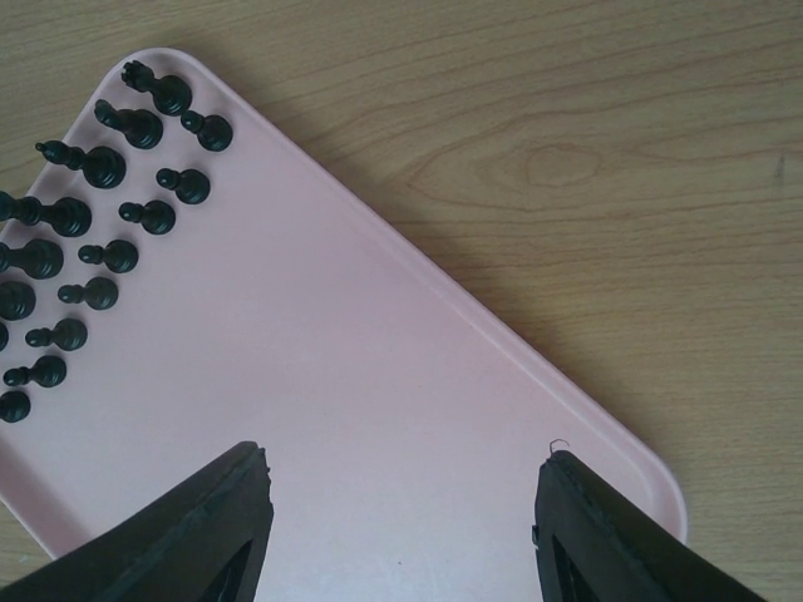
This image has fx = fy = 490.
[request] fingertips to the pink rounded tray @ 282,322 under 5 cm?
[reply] no
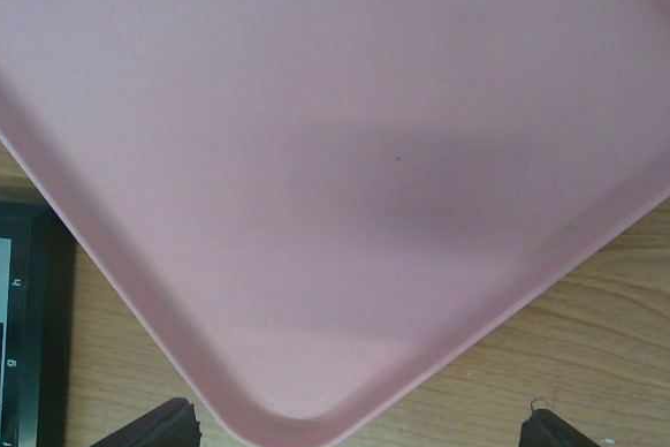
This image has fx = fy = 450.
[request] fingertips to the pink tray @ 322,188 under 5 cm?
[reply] no
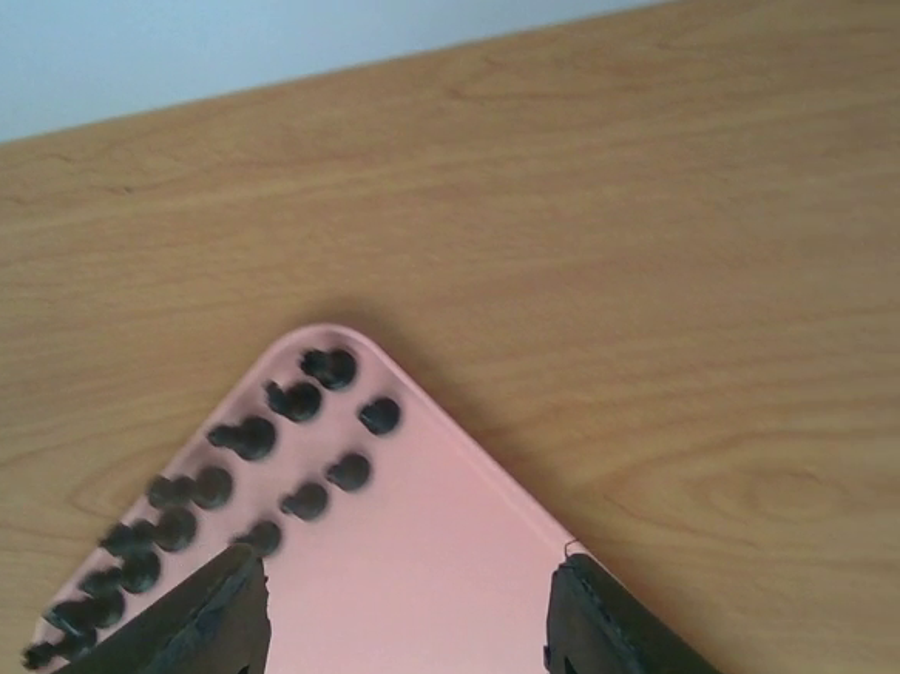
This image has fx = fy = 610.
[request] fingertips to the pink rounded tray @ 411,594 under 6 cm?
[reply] no
